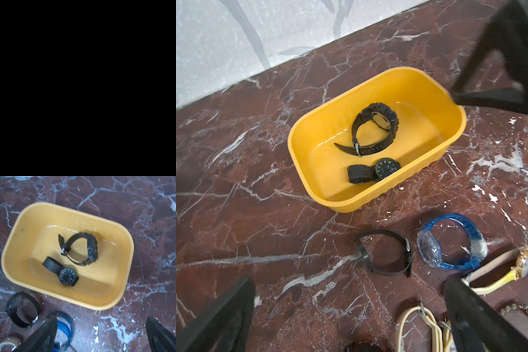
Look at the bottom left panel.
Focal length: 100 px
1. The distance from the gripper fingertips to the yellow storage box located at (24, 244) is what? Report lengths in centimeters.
24.1
